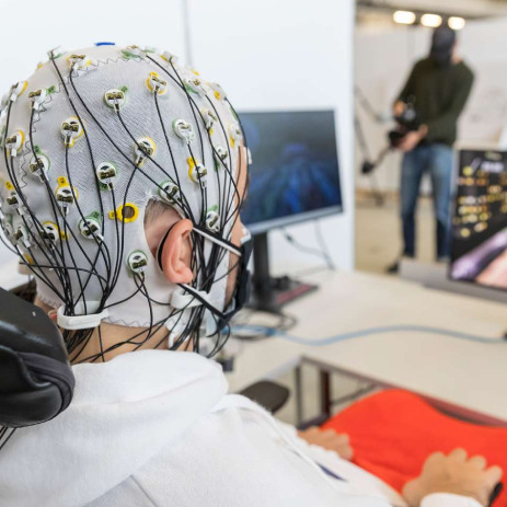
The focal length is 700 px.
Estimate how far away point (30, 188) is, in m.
0.79
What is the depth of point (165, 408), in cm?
76.6
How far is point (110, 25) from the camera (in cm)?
145.6
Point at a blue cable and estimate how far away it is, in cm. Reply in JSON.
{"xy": [422, 331], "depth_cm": 150.6}
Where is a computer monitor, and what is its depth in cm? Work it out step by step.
Pixel: (288, 184)
Edges: (268, 309), (299, 112)
Span in the image = √((299 - 268)² + (309 - 112)²) = 199 px
True span ≈ 46.9 cm
Depth = focal length · true span / span in the image = 700 · 46.9 / 199 = 165.0 cm
